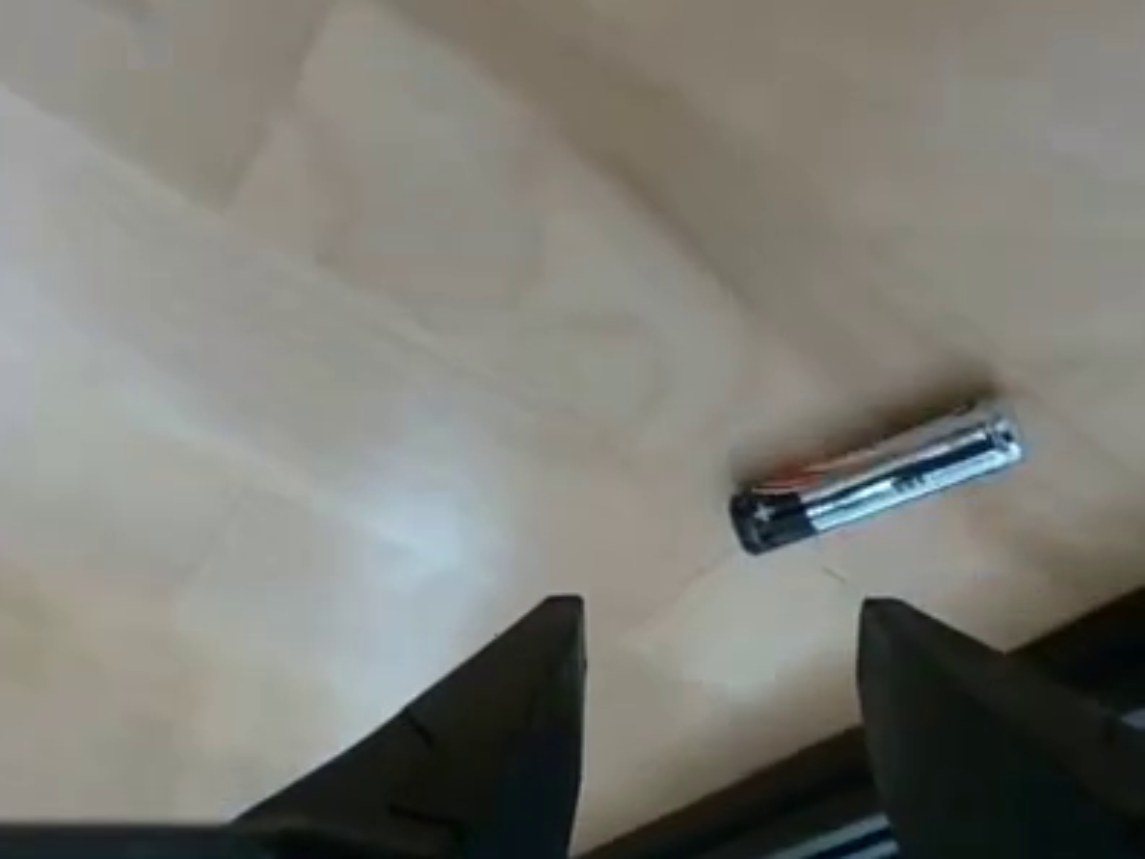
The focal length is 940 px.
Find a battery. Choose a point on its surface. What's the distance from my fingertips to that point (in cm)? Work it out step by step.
Where the fingertips would meet: pixel (735, 625), depth ≈ 10.9 cm
Battery: pixel (831, 493), depth ≈ 13.7 cm
Ahead = object depth - fingertip depth = 13.7 - 10.9 = 2.8 cm
Right of the fingertips ≈ 1.7 cm
Down from the fingertips ≈ -1.5 cm
Distance = √(ahead² + right² + down²) = √(2.8² + 1.7² + (-1.5)²) = 3.6 cm
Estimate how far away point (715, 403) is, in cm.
13.0
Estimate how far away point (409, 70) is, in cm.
9.6
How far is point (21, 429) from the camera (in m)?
0.140
